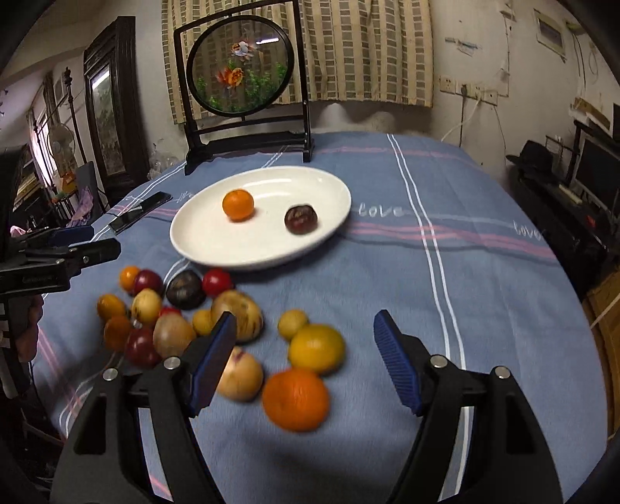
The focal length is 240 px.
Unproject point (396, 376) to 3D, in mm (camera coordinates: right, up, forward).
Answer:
(35, -48, 80)

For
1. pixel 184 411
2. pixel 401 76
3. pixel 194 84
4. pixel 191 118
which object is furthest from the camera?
pixel 401 76

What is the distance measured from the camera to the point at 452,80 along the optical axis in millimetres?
769

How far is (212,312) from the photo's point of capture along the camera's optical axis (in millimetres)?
180

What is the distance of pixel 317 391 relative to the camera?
0.412ft

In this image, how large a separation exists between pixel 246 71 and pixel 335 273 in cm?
55.8

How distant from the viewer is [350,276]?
0.782ft

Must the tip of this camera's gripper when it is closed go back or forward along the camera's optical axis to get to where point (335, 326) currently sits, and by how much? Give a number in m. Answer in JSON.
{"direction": "forward", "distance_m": 0.065}

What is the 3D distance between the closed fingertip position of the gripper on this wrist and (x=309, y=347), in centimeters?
3.4

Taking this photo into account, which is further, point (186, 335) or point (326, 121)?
point (326, 121)

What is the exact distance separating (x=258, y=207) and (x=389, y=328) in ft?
0.999

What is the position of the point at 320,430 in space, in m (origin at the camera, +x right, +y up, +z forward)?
(0.009, -0.120, 0.129)

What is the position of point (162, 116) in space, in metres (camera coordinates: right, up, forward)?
(-0.979, 0.927, 1.201)

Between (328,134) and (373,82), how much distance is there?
50.9cm

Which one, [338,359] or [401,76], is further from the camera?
[401,76]

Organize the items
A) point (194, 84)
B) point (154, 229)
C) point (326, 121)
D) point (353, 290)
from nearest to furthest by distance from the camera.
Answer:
1. point (353, 290)
2. point (154, 229)
3. point (194, 84)
4. point (326, 121)

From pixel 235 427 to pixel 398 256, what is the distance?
0.229 metres

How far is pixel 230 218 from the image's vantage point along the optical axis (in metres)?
0.343

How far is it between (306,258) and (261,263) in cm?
5.9

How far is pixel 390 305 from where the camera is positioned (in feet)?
0.670

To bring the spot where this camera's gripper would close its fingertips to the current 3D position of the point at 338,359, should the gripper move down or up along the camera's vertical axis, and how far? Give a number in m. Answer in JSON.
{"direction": "down", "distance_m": 0.035}

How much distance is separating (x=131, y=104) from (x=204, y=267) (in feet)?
5.437

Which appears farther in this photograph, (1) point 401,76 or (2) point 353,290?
(1) point 401,76

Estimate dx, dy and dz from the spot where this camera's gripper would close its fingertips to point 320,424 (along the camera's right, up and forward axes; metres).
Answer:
(0.008, -0.080, 0.003)

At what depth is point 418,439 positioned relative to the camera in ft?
0.140

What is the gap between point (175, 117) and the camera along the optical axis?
3.718ft

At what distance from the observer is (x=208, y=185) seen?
47.0cm
